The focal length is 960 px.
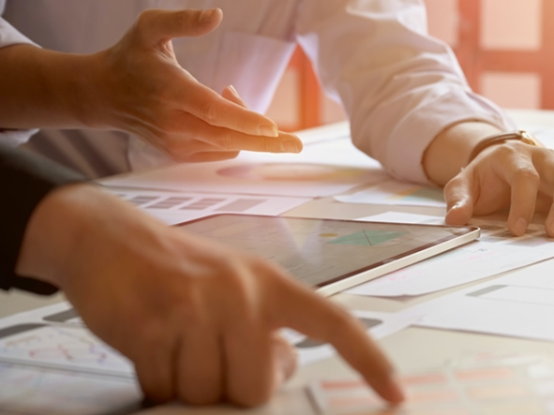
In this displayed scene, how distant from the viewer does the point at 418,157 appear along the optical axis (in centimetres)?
121

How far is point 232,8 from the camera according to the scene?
1531 millimetres

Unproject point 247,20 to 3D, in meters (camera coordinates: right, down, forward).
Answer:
(-0.05, -0.30, 1.54)

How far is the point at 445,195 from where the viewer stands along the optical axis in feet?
3.34

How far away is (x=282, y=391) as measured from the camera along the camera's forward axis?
1.70 feet

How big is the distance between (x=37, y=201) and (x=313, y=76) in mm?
3965

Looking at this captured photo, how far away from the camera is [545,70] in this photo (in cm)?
394

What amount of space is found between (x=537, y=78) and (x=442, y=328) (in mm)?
3540

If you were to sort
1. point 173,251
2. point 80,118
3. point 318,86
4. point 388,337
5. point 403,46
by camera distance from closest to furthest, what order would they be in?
point 173,251 < point 388,337 < point 80,118 < point 403,46 < point 318,86

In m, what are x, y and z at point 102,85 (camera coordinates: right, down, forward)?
(-0.20, -0.14, 1.12)

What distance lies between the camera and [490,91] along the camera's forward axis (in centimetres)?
406

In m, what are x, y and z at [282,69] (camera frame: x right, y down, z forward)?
(0.01, -0.24, 1.69)

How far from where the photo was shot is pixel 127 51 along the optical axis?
41.8 inches

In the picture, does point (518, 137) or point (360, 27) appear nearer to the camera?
point (518, 137)

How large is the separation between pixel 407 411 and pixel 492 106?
2.81 ft

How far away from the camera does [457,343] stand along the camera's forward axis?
586 millimetres

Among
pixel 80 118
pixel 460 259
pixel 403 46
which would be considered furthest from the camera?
pixel 403 46

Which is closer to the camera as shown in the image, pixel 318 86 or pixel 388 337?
pixel 388 337

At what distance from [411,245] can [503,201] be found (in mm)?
238

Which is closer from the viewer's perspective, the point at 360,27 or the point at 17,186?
the point at 17,186

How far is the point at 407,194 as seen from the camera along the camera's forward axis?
1.17 metres

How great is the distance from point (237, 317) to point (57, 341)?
0.63 feet

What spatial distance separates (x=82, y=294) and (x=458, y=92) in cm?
89
